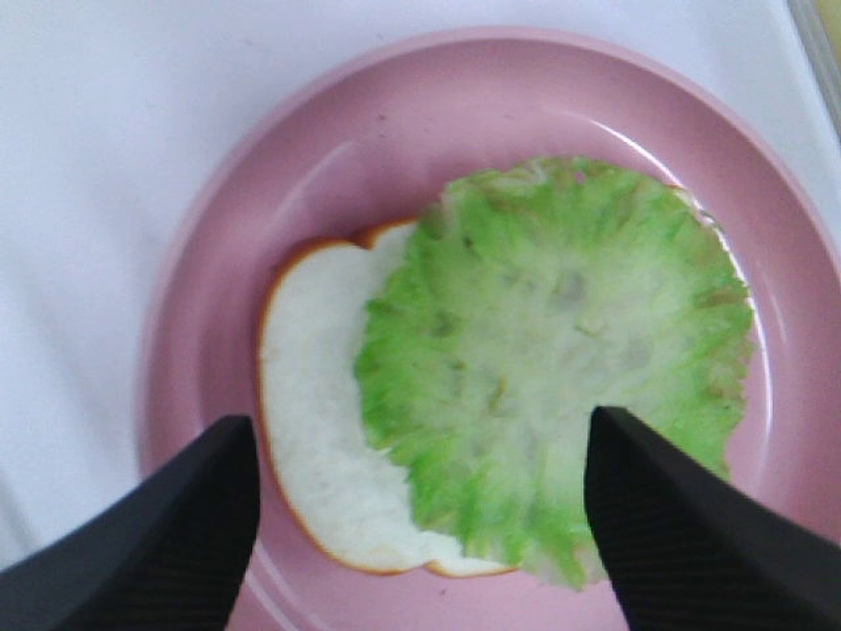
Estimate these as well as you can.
Depth-wise, along the approach, the lettuce at (552, 355) lies in front of the fingers by 2 inches.
Relative to the gripper, the lettuce at (552, 355) is on the right.
